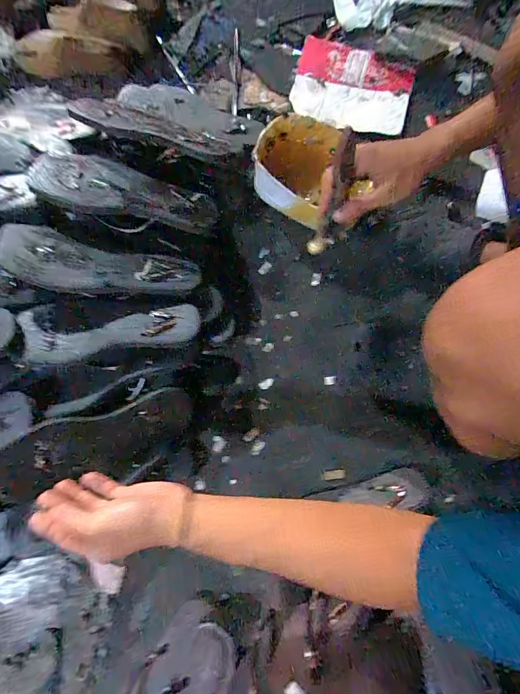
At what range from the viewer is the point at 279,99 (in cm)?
67.0

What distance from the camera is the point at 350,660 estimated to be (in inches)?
15.64

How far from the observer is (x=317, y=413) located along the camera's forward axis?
0.56m

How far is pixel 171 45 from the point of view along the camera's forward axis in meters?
0.70

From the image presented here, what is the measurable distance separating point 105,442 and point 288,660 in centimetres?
35.0

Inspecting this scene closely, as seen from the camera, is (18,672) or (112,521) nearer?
(112,521)

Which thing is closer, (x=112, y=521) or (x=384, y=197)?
(x=112, y=521)

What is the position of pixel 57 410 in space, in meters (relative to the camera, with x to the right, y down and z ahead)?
(-0.264, 0.082, 0.454)

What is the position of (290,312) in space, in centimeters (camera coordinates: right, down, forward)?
(5.0, -5.9, 59.0)

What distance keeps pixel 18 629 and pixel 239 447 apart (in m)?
0.41

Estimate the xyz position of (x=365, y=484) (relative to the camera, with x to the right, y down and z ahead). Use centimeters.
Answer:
(15.2, 19.8, 51.5)

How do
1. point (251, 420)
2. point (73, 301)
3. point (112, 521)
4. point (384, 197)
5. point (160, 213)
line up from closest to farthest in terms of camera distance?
point (112, 521), point (384, 197), point (73, 301), point (160, 213), point (251, 420)

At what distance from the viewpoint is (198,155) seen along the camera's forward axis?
0.52 metres

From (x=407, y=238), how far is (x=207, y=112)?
0.45 metres

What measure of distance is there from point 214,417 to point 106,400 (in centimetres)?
16.2

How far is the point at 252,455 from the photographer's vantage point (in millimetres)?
550

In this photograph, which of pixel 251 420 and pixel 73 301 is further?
pixel 251 420

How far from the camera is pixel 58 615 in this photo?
525mm

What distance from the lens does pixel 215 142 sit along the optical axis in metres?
0.53

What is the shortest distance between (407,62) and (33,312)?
2.686ft

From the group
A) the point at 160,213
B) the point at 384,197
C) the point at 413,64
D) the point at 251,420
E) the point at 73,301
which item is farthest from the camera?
the point at 413,64

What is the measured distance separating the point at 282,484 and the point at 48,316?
1.333ft

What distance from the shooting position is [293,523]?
0.33m
